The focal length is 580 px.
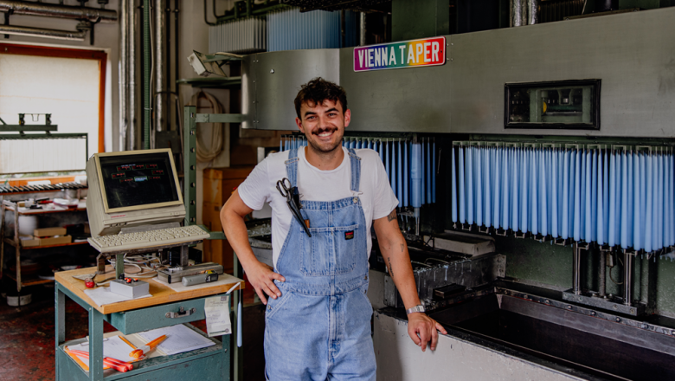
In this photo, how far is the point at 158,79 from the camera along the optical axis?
5219 millimetres

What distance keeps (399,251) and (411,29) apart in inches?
40.2

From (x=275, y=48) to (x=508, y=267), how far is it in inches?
71.1

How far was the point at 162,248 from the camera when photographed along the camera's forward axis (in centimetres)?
234

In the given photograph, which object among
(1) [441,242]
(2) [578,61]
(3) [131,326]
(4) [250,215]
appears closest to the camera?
(2) [578,61]

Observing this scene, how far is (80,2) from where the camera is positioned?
5113mm

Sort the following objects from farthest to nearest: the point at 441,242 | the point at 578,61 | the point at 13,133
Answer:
the point at 13,133 > the point at 441,242 > the point at 578,61

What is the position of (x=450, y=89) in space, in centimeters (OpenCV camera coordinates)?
(42, -37, 214)

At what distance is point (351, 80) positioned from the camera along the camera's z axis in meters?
2.51

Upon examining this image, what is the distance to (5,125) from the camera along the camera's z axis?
4465 millimetres

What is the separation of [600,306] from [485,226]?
0.46 m

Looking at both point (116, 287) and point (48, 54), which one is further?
point (48, 54)

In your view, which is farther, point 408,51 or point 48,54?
point 48,54

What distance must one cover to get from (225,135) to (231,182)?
0.71 m

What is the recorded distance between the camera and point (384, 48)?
2344mm

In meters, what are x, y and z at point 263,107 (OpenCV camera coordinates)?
(-0.36, -0.41, 2.85)

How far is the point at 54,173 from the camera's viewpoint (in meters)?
5.33

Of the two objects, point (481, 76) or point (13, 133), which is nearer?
point (481, 76)

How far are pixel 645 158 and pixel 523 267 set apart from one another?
735 millimetres

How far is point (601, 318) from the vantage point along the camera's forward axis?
1.93 m

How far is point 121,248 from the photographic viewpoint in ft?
7.20

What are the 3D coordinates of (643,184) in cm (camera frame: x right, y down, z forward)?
(90, -2, 171)

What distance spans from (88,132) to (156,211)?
362 cm
